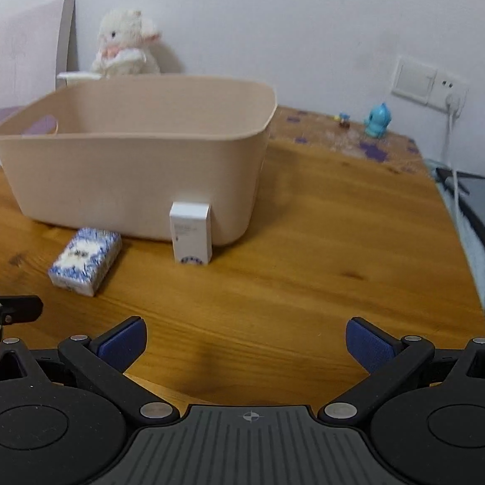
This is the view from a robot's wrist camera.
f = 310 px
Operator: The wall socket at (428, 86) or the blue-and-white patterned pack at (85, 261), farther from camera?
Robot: The wall socket.
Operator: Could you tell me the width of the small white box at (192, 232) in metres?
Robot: Approx. 0.034 m.
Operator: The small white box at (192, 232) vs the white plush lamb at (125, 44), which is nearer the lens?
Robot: The small white box.
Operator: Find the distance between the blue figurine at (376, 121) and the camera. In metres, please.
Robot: Approx. 0.557 m.
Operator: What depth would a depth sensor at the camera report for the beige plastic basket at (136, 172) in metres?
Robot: Approx. 0.232 m.
